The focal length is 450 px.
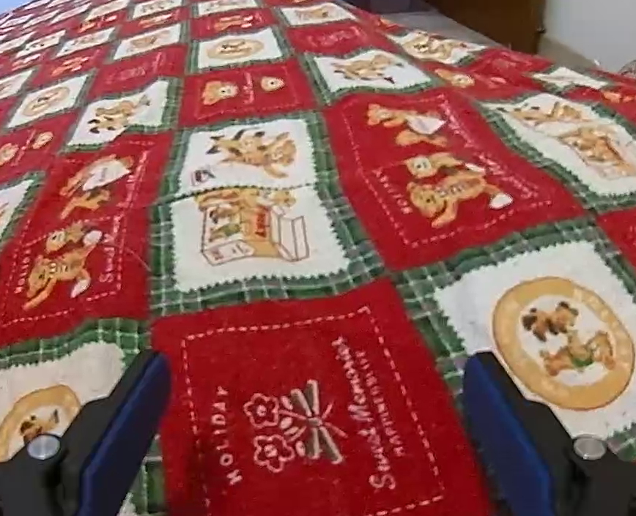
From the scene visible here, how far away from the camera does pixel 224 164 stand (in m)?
0.233

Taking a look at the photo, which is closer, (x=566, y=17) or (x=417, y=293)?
(x=417, y=293)

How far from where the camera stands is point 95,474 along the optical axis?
2.58 inches

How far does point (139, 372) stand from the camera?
0.096 meters

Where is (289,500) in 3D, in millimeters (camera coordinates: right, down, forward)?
(-8, 71, 118)

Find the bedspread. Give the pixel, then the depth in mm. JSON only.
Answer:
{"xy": [326, 215], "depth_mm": 202}

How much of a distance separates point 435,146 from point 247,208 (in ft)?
0.342

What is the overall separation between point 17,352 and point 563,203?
245 mm

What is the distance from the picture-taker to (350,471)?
121mm

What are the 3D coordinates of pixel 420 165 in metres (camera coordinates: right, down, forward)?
(0.051, -0.045, 0.215)

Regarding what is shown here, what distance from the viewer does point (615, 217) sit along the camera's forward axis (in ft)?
0.544

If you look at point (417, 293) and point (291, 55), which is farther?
point (291, 55)

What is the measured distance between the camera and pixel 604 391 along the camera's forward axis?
0.115 m

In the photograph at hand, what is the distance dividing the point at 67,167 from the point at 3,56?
1.635ft

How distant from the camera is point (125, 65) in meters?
0.381

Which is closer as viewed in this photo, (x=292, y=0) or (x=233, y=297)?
(x=233, y=297)

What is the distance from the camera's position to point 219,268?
183mm

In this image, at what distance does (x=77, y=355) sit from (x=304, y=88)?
0.229 metres
